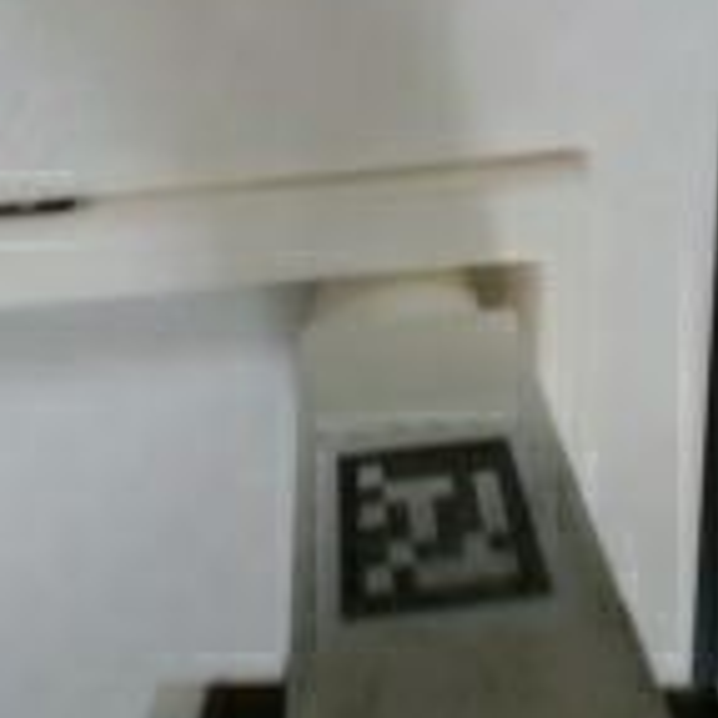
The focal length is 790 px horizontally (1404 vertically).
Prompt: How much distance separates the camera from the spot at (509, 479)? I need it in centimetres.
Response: 8.1 cm.

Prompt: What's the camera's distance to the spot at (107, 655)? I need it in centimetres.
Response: 15.0 cm.

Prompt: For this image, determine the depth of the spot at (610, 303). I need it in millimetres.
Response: 116 mm.

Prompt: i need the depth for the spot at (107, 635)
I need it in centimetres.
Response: 15.0 cm.

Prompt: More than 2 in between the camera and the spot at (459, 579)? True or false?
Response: True.

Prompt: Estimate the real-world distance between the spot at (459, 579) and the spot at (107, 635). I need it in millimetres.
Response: 96 mm.

